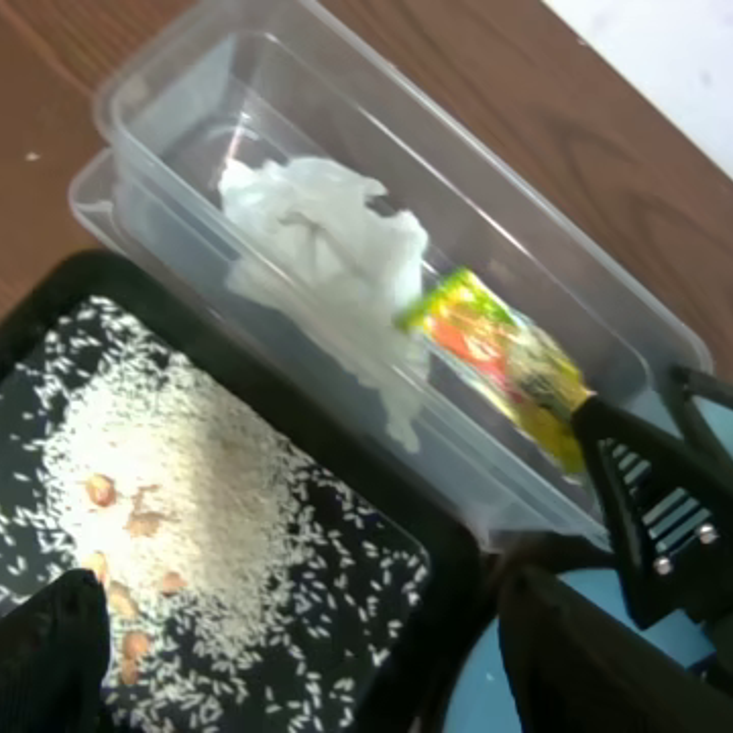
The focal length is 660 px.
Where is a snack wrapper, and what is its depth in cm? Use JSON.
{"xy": [508, 357], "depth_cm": 39.9}
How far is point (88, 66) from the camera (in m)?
0.40
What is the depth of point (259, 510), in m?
0.35
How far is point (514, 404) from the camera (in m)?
0.40
